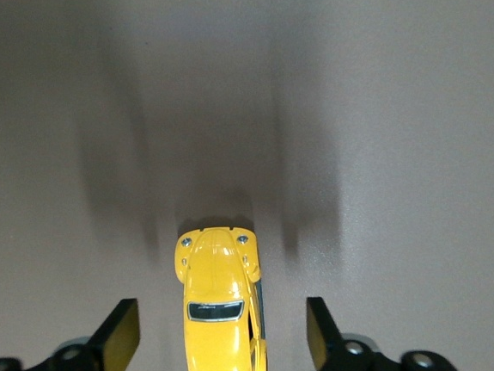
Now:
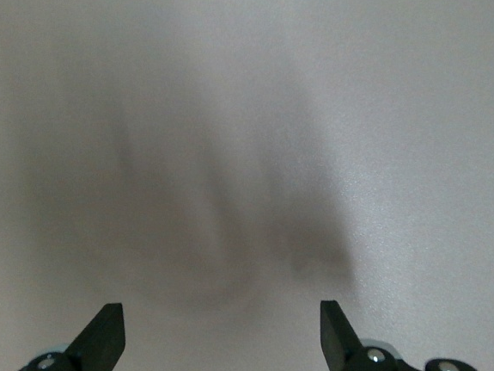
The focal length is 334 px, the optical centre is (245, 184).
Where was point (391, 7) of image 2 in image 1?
[410, 311]
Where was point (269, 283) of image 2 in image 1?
out of view
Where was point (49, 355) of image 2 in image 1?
on the gripper
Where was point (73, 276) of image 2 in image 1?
out of view
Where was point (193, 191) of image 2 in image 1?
out of view
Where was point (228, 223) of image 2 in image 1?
out of view
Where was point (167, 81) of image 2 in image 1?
[169, 317]
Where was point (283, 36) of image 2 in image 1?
[298, 308]
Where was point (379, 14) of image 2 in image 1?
[397, 314]
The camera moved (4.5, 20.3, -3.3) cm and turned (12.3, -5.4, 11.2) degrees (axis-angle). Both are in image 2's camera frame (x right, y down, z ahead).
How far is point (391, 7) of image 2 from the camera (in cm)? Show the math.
Match in image 1: (410, 311)
Lens distortion: small
Corrected for the turn = (410, 311) rotated by (-12.3, 5.4, -11.2) degrees = (505, 367)
Disparity in y = 367 − 7 = 360 px
Pixels from centre = 367 − 184 = 183 px
Depth = (focal length × move down − pixels from centre × move ahead) ÷ disparity = (334 × 20.3 − 183 × (-3.3)) ÷ 360 = (6780.2 − (-603.9)) ÷ 360 = 7384.1 ÷ 360 = 20.5 cm
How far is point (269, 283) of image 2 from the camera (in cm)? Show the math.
Match in image 1: out of view, so can't triangulate
Depth by eye ≈ 20.6 cm
